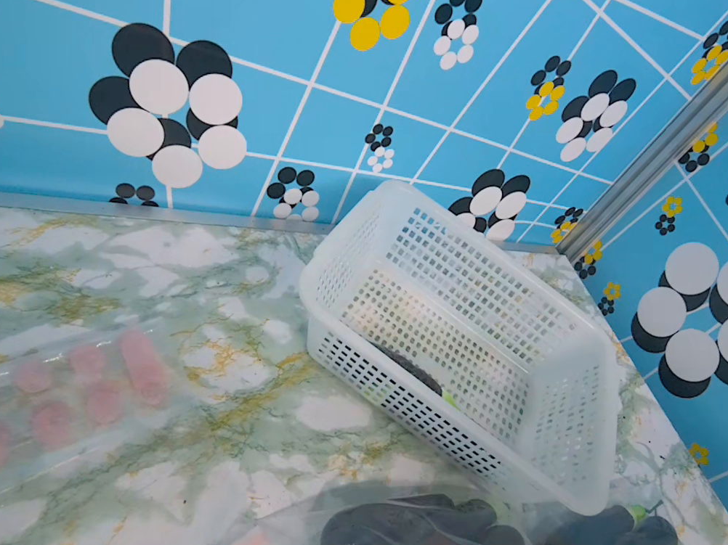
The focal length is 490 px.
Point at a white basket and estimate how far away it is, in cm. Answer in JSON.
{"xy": [407, 284], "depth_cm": 66.8}
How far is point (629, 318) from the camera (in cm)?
88.2
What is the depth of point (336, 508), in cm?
45.6
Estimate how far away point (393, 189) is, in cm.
60.0
